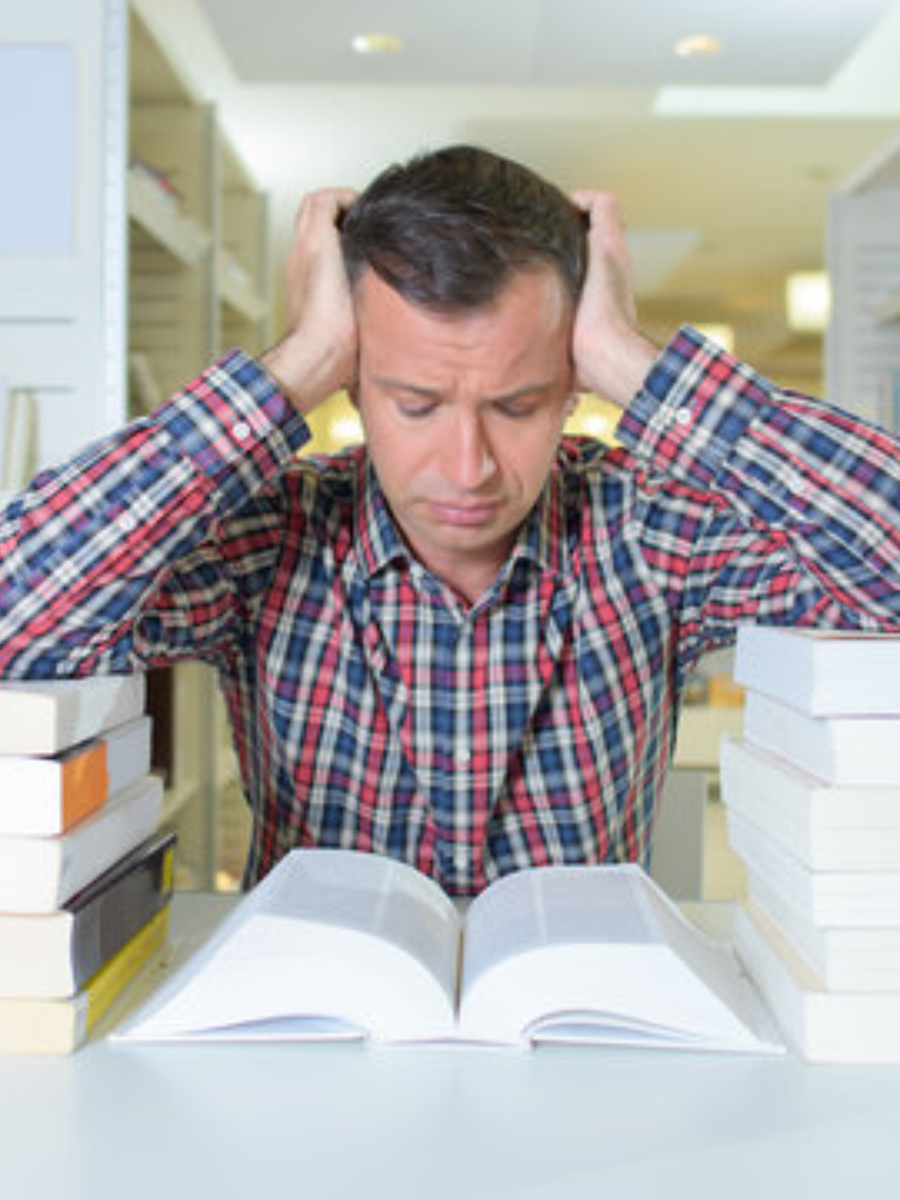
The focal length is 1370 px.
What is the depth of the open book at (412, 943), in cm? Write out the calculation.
Endpoints: (121, 1031), (782, 1044)
Real span ≈ 35.0 cm
Span in the image = √((782 − 121)² + (1044 − 1031)²) = 661 px
Distance from the camera = focal length × real span ÷ span in the image = 1370 × 35.0 ÷ 661 = 72.5 cm
